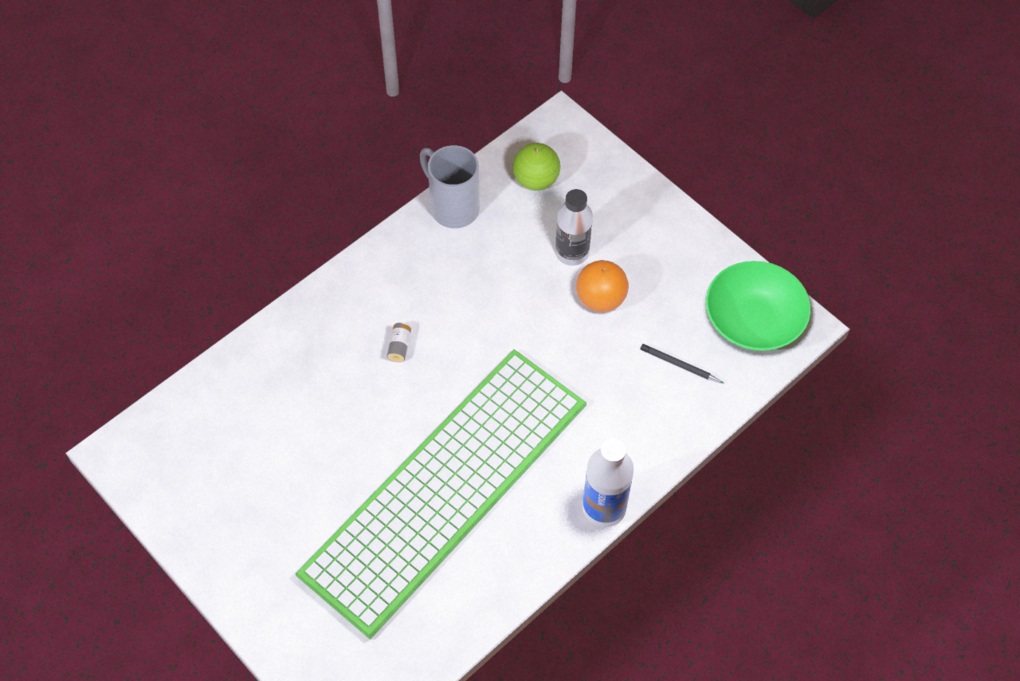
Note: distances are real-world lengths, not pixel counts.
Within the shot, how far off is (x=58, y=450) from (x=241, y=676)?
579 mm

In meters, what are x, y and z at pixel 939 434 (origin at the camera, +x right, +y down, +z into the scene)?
(0.818, 0.180, 2.739)

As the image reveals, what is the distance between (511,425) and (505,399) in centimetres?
4.1

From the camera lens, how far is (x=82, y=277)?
290.5cm

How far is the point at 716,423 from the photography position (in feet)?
6.436

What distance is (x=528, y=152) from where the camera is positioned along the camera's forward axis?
2110mm

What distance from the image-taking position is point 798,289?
202.9 cm

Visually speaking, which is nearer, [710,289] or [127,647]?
[710,289]

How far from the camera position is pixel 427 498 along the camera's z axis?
6.182ft

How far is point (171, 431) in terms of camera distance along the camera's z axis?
6.398 ft

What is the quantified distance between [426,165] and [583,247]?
10.58 inches

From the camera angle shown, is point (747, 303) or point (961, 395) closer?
point (747, 303)

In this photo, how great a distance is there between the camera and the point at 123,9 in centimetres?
326.5

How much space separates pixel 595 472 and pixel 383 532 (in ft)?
0.965

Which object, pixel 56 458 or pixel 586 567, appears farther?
pixel 56 458

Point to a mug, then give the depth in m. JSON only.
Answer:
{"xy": [457, 198], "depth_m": 2.054}

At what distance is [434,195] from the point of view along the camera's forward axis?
2.070 meters

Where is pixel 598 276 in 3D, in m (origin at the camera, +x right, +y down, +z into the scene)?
(0.122, -0.089, 1.999)

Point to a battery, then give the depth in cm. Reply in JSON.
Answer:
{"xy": [398, 342], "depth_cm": 199.2}
